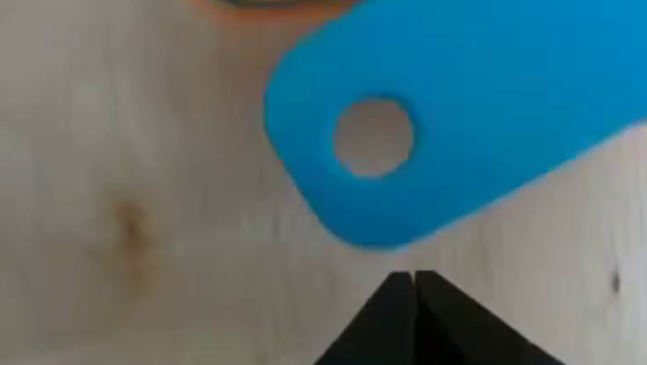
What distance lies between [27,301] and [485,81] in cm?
8.7

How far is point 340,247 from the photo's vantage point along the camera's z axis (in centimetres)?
12.5

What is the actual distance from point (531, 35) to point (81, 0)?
8.0 centimetres

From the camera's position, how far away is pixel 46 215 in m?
0.104

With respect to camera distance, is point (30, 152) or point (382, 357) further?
point (30, 152)

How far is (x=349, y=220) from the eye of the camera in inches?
3.61

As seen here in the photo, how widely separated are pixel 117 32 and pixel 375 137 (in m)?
0.056

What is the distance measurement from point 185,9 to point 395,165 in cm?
5.5

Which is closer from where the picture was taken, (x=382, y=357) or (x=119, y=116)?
(x=382, y=357)

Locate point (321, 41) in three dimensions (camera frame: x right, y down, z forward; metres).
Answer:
(0.000, -0.021, 0.085)

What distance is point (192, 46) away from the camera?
114 millimetres

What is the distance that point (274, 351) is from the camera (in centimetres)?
11.8

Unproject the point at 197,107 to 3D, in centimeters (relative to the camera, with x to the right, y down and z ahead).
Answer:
(-2.5, -1.5, 11.4)

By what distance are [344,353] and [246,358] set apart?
5.2 centimetres

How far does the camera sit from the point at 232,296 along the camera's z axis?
11.6 centimetres

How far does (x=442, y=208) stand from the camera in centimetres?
8.9

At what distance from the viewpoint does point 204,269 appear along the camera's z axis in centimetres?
11.4

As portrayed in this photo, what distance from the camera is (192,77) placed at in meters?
0.114

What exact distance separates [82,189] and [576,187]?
12.2 centimetres

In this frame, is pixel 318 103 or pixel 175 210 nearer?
pixel 318 103

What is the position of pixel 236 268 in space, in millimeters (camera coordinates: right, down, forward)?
(-18, 18, 116)
